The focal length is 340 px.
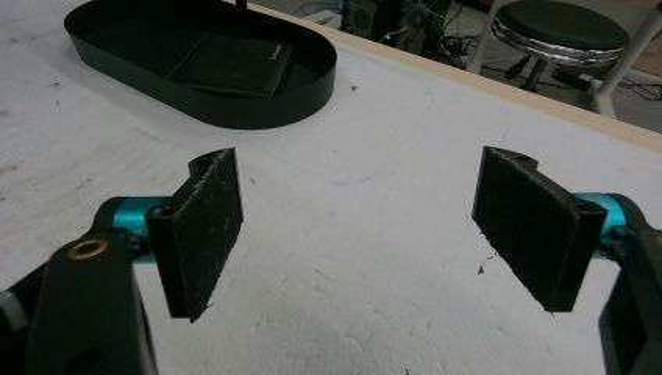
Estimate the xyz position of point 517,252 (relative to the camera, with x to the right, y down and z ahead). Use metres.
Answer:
(0.051, 0.018, 0.092)

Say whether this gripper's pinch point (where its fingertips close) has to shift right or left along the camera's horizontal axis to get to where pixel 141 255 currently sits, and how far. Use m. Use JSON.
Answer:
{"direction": "left", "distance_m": 0.053}

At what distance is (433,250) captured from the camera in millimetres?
206

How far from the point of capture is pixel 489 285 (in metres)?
0.19

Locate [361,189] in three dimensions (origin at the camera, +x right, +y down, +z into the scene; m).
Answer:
(0.022, 0.002, 0.238)

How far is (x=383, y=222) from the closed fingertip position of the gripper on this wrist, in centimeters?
11.1

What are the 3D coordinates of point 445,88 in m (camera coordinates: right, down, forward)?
(0.117, -0.100, 0.344)

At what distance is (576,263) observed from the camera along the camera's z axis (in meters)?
0.08

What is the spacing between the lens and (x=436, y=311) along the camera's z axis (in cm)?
17.9

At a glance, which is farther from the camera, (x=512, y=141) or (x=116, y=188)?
(x=512, y=141)

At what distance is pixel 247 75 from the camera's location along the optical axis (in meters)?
0.31

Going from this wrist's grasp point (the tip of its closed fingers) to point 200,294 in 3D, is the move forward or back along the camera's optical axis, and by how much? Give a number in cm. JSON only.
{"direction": "back", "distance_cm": 3.0}

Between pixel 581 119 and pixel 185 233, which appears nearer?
pixel 185 233

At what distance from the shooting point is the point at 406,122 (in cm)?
29.8

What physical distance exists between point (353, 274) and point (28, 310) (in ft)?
0.49

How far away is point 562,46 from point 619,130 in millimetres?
621

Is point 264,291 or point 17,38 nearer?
point 264,291

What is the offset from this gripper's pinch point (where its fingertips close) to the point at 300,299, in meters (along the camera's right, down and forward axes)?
(-0.025, 0.053, 0.068)

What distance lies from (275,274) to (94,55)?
0.28 meters

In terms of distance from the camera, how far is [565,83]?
1696 millimetres

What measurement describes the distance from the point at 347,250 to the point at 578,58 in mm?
898

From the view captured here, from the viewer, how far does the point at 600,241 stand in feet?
0.26

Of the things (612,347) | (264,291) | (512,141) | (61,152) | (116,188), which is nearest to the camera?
(612,347)

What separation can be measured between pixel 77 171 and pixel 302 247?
169 mm

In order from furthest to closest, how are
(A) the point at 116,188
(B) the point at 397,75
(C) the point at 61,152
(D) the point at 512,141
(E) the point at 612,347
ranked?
(B) the point at 397,75 → (D) the point at 512,141 → (C) the point at 61,152 → (A) the point at 116,188 → (E) the point at 612,347

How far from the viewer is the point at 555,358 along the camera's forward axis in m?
0.17

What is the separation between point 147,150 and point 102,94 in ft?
0.33
